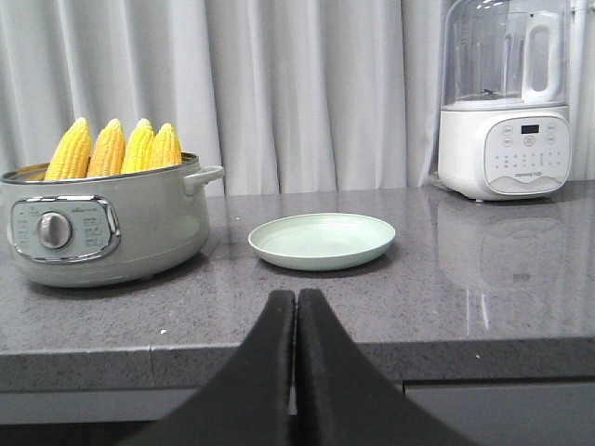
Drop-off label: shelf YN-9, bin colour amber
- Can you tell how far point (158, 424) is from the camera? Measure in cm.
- About 6.3 centimeters.
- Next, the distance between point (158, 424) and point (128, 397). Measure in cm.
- About 42.5 centimeters.
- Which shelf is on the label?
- Shelf YN-9
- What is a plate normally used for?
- It is used for serving or holding food.
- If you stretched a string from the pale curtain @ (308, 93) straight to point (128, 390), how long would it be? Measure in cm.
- About 69.9 centimeters.
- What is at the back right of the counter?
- A white blender-like appliance
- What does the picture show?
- A dark speckled countertop holds a grey pot with corn cobs, an empty pale plate and a white appliance with a clear top, with a pale curtain behind them and dark gripper fingers in front.
